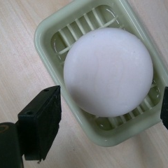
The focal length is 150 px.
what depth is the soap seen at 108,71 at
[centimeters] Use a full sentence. Measured from the camera, the soap seen at 108,71 is 10.4 cm away.
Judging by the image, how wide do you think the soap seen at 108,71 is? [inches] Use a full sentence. The true width of the soap seen at 108,71 is 2.4 in.
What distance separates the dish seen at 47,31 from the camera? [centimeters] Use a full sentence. The z-distance from the camera to the dish seen at 47,31 is 12.7 cm.
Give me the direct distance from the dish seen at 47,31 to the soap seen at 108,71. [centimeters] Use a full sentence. The segment joining the dish seen at 47,31 and the soap seen at 108,71 has a length of 6.5 cm.
